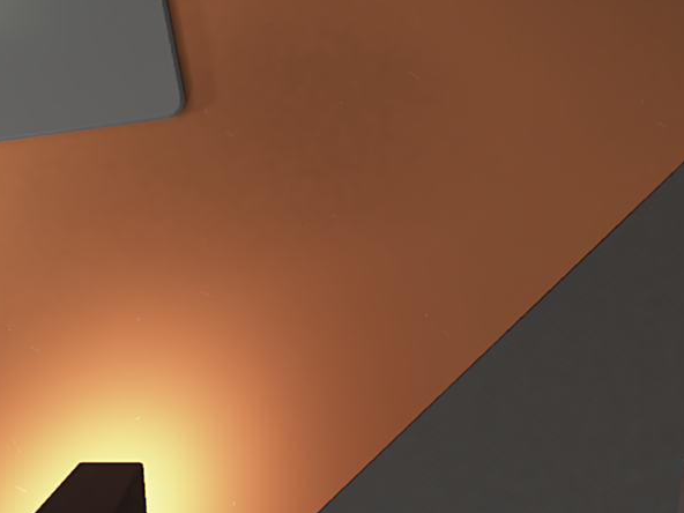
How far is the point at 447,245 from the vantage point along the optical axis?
37.5cm

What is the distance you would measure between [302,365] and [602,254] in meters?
0.754

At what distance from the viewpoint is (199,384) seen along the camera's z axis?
394 millimetres

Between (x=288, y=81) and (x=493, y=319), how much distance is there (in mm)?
177

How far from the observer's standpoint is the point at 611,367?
1.062m

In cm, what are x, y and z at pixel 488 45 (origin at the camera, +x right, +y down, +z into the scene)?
(7.7, -11.1, 34.7)

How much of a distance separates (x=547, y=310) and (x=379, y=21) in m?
0.781

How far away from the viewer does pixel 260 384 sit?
1.296ft

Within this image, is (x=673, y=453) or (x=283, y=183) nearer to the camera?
(x=283, y=183)

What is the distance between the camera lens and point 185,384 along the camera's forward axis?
0.394 metres

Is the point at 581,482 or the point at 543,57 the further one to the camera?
the point at 581,482

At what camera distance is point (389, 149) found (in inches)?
14.20

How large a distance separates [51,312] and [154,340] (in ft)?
0.191

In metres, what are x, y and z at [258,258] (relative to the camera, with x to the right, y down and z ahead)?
(-0.047, 0.001, 0.375)

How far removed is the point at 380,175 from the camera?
364mm

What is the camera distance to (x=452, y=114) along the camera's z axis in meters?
0.356
